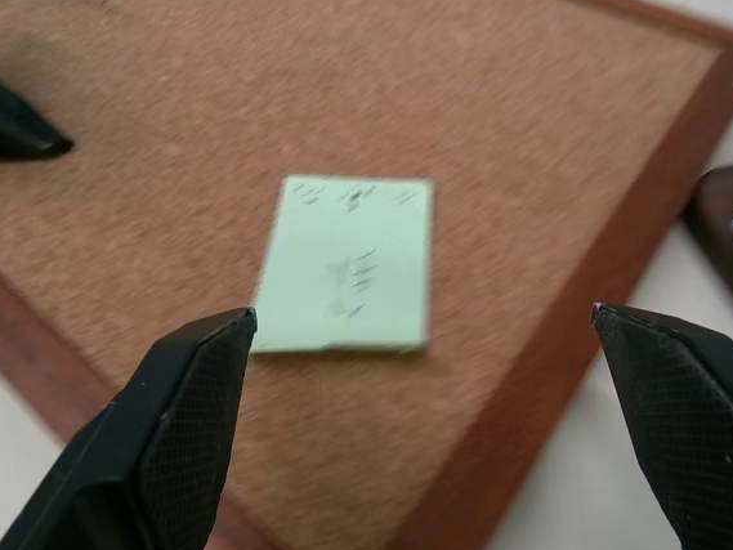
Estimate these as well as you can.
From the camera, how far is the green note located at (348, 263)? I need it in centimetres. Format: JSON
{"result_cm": 15.5}
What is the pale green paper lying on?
a brown cork board
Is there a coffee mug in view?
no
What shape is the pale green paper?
roughly rectangular
